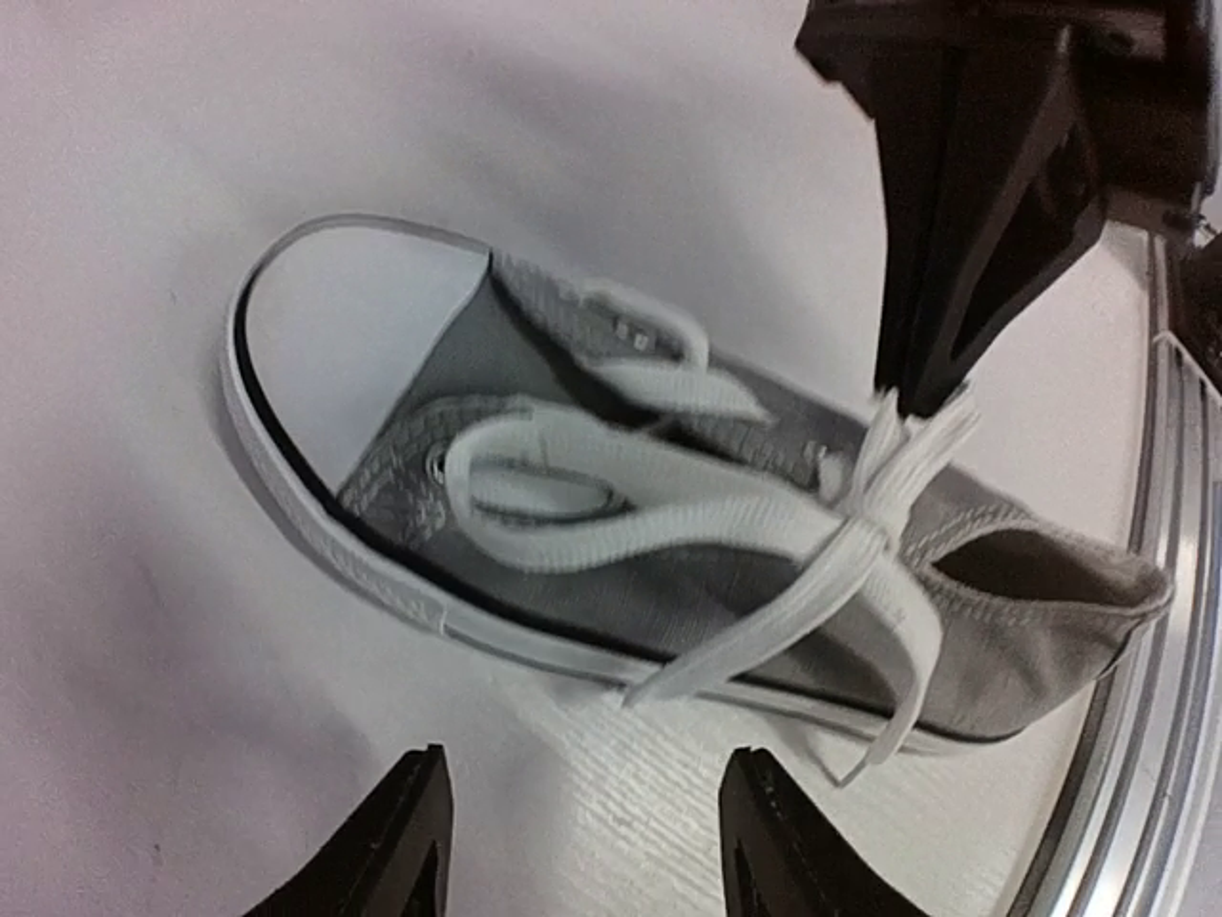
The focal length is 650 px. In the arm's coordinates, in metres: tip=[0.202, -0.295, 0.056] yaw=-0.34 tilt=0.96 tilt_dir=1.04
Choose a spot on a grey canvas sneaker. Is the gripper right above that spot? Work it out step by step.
Grey canvas sneaker: pixel (510, 449)
Going straight down, the gripper lands at: (535, 771)
Error right in the image ≈ -0.015 m
Error up in the image ≈ 0.060 m
Image right, in the arm's axes = (cos(yaw), sin(yaw)) = (cos(-0.34), sin(-0.34)) = (0.943, -0.333)
Image up, in the arm's axes = (-sin(yaw), cos(yaw)) = (0.333, 0.943)
Move = error right * image right + error up * image up = -0.015 * (0.943, -0.333) + 0.060 * (0.333, 0.943) = (0.006, 0.062) m
New position = tip + move = (0.202, -0.295) + (0.006, 0.062) = (0.208, -0.233) m
Length of the move = sqrt(0.006^2 + 0.062^2) = 0.062 m
Lined up (within 0.02 m)? 0.062 >= 0.02, so no
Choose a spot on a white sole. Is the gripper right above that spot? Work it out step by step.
White sole: pixel (384, 581)
Going straight down, the gripper lands at: (535, 771)
Error right in the image ≈ -0.039 m
Error up in the image ≈ 0.040 m
Image right, in the arm's axes = (cos(yaw), sin(yaw)) = (cos(-0.34), sin(-0.34)) = (0.943, -0.333)
Image up, in the arm's axes = (-sin(yaw), cos(yaw)) = (0.333, 0.943)
Move = error right * image right + error up * image up = -0.039 * (0.943, -0.333) + 0.040 * (0.333, 0.943) = (-0.023, 0.051) m
New position = tip + move = (0.202, -0.295) + (-0.023, 0.051) = (0.179, -0.244) m
Length of the move = sqrt((-0.023)^2 + 0.051^2) = 0.056 m
Lined up (within 0.02 m)? 0.056 >= 0.02, so no
